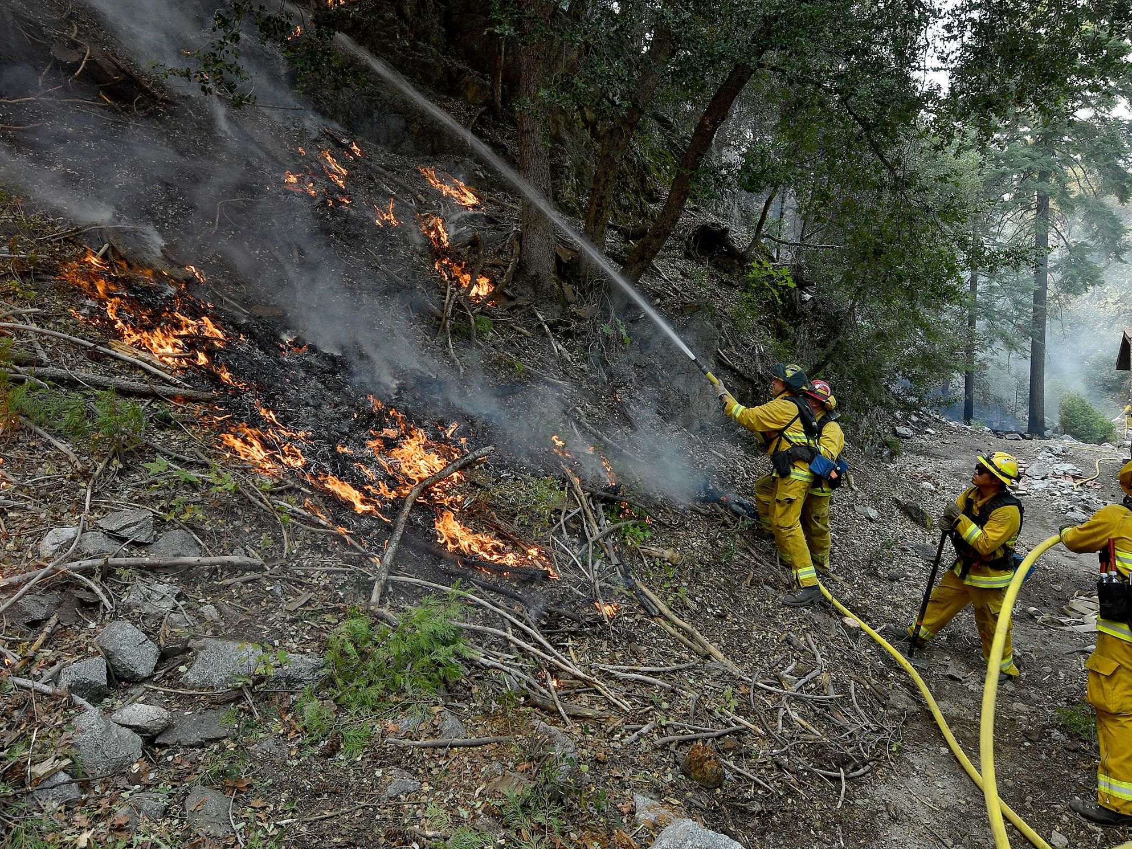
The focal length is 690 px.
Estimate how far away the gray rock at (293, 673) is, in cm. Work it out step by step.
Endpoints: (272, 670), (326, 675)
True span ~ 31.8 cm
Apparent span = sqrt((326 - 272)**2 + (675 - 670)**2) = 54 px
Distance from the camera = focal length * true span / apparent span = 690 * 31.8 / 54 = 406.3 cm
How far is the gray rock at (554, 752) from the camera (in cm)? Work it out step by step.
Endpoints: (547, 723), (547, 783)
True span ~ 34.3 cm
Apparent span = 783 - 723 = 60 px
Distance from the camera = focal length * true span / apparent span = 690 * 34.3 / 60 = 394.4 cm
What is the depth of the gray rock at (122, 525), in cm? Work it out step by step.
Endpoints: (97, 521), (153, 529)
True span ~ 37.2 cm
Apparent span = sqrt((153 - 97)**2 + (529 - 521)**2) = 57 px
Distance from the camera = focal length * true span / apparent span = 690 * 37.2 / 57 = 450.3 cm
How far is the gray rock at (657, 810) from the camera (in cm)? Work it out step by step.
Endpoints: (633, 794), (680, 818)
True span ~ 29.3 cm
Apparent span = sqrt((680 - 633)**2 + (818 - 794)**2) = 53 px
Distance from the camera = focal length * true span / apparent span = 690 * 29.3 / 53 = 381.5 cm
